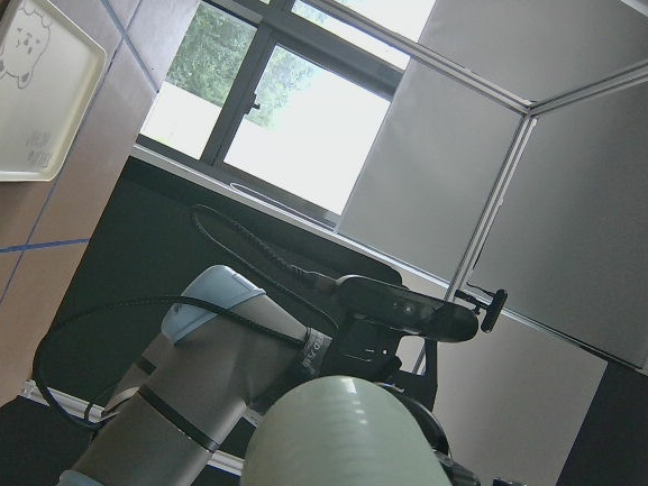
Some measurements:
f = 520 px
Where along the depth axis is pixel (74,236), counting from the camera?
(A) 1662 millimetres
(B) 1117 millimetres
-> (B) 1117 millimetres
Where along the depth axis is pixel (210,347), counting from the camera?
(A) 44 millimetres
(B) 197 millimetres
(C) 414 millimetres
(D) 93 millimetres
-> (C) 414 millimetres
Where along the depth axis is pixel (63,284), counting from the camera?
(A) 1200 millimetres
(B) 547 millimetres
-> (A) 1200 millimetres
